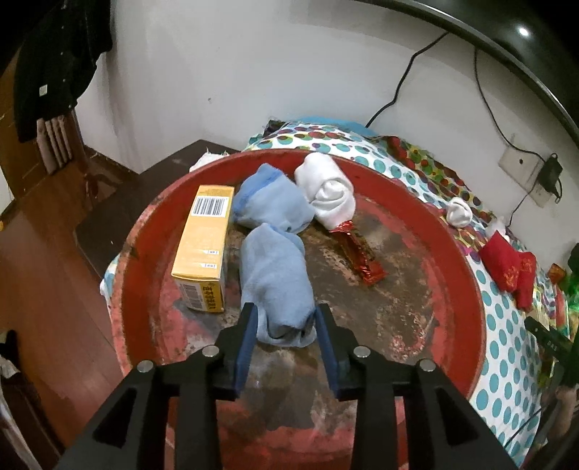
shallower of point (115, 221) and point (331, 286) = point (331, 286)
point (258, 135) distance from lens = 50.0 cm
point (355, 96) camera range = 35.5 cm
